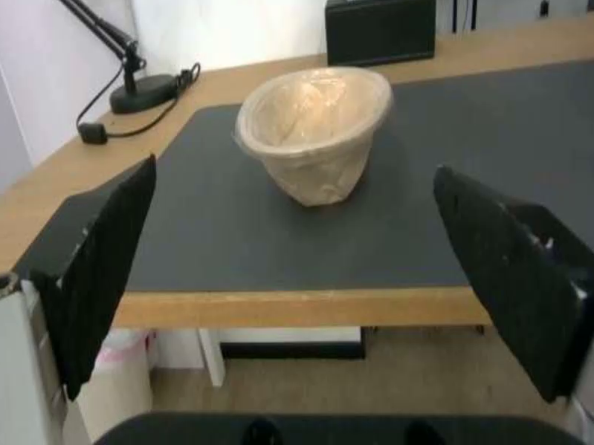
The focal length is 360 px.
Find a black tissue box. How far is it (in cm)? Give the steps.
Location: (378, 30)
Edge pixels: (326, 33), (435, 19)
Span in pixels = √((435 − 326)² + (33 − 19)²) = 110 px
Physical span ≈ 19.5 cm
Distance = focal length × physical span ÷ span in pixels = 360 × 19.5 ÷ 110 = 63.8 cm
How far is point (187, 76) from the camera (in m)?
0.81
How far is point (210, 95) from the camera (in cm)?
72.9
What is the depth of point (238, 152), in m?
0.49
